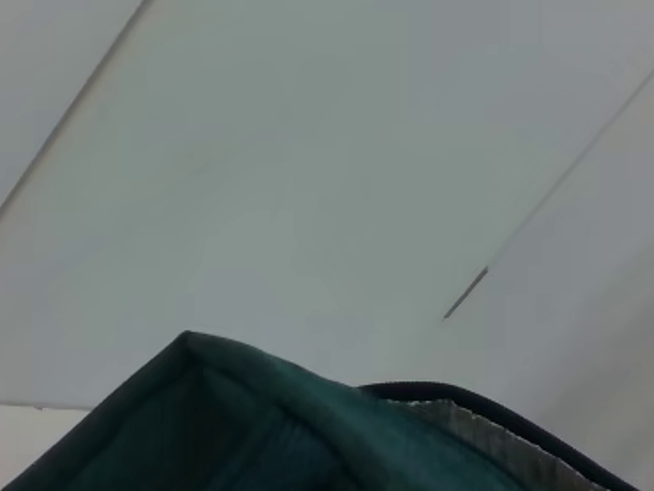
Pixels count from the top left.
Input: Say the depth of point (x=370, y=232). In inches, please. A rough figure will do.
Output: 23 inches.
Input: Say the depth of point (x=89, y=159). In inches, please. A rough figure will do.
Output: 16 inches.
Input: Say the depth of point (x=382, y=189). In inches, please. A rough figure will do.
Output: 22 inches.
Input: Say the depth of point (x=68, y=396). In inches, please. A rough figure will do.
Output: 20 inches.
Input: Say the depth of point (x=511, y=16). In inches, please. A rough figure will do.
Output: 21 inches.
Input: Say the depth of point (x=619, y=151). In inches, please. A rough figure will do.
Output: 28 inches.
